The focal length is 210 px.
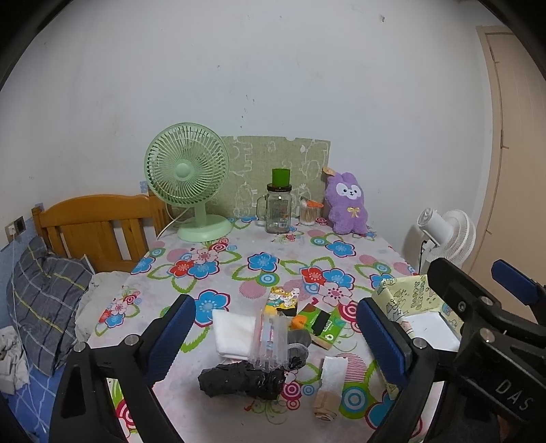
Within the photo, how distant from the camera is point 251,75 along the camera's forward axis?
52.3 cm

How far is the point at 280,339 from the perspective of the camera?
241 millimetres

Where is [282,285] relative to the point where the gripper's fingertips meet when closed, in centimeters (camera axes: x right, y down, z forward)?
(1.5, 5.9, 28.2)

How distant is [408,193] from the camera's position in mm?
757

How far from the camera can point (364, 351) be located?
26.6 cm

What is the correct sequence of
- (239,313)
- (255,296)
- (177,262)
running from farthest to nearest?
(177,262), (255,296), (239,313)

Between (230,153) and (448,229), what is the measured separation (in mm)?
880

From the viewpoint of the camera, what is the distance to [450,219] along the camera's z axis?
0.661 m

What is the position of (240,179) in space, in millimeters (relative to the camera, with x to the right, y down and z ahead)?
(-118, -201, 686)

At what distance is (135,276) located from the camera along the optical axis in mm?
402

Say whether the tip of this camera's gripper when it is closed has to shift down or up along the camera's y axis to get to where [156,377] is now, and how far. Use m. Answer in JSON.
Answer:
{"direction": "down", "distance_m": 0.020}

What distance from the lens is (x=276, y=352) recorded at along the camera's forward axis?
0.713 feet

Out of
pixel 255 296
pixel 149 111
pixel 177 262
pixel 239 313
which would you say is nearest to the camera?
pixel 239 313

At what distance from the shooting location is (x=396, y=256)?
1.706ft

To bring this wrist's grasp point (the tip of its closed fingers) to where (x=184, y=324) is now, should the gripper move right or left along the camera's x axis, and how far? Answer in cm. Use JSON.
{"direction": "left", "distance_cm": 4.5}

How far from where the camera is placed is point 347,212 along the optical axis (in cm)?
62.1

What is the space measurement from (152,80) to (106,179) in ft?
1.347

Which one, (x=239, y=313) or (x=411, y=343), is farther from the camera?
(x=239, y=313)

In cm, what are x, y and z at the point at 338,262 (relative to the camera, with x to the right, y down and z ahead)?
(15.4, 5.8, 49.4)

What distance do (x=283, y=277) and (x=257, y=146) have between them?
1.454ft

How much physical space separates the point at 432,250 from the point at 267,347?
82.8cm

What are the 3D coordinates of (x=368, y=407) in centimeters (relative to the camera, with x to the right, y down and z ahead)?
(11.8, 21.4, 18.2)

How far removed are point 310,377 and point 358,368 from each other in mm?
71

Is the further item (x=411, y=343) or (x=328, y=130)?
(x=328, y=130)

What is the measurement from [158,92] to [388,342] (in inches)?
32.29

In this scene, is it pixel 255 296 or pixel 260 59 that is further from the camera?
pixel 260 59

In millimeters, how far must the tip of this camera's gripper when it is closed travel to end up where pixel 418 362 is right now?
94
